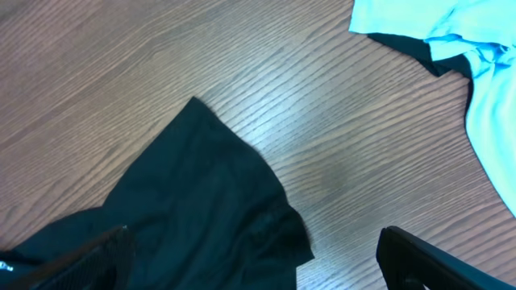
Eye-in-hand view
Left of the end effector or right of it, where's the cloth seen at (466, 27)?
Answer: right
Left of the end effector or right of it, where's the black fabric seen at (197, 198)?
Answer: left
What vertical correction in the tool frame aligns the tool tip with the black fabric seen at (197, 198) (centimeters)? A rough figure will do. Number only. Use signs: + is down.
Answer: 14
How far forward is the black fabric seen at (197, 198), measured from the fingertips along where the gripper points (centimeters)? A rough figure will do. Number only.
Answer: 21
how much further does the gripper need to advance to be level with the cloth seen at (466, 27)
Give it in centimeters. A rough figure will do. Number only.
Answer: 24
